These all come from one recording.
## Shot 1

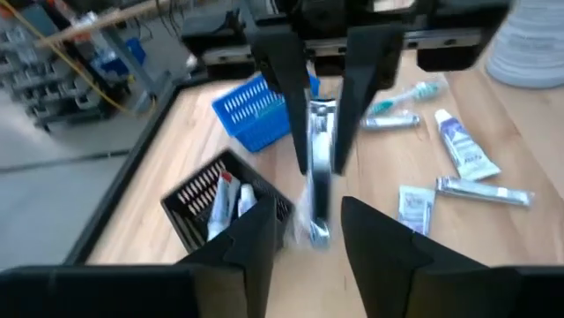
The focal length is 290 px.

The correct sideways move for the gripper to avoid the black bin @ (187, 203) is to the right.
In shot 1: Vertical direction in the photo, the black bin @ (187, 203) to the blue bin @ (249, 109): up.
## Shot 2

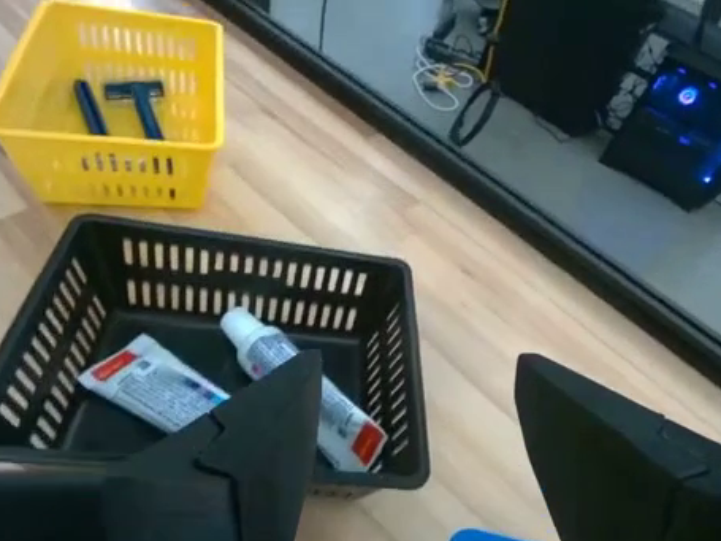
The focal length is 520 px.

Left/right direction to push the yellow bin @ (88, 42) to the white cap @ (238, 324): right.
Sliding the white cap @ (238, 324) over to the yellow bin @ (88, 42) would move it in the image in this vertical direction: up.
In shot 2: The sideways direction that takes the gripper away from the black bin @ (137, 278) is right.
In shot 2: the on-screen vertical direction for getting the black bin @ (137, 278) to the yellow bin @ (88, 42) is up
